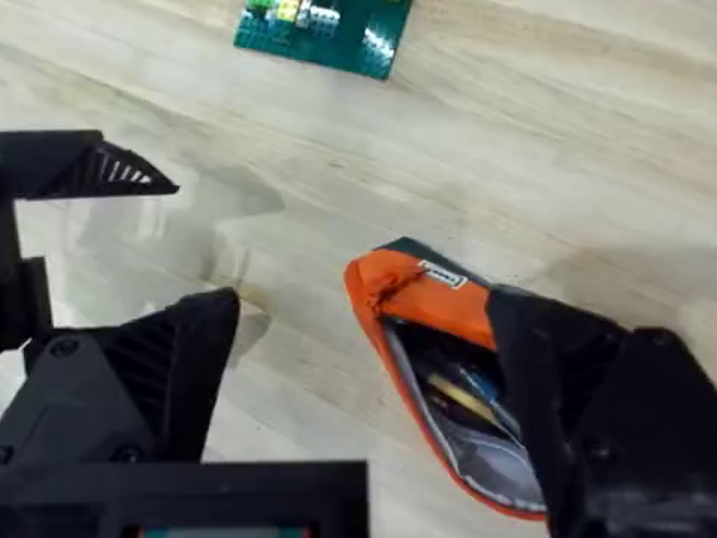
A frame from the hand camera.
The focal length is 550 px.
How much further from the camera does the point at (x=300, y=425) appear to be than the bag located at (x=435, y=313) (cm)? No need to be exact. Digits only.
13
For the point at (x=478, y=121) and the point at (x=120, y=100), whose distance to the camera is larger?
point at (x=120, y=100)
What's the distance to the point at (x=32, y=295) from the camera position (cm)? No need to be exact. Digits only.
36
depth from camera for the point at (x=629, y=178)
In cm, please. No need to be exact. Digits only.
41
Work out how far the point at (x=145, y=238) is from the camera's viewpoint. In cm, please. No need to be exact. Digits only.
55
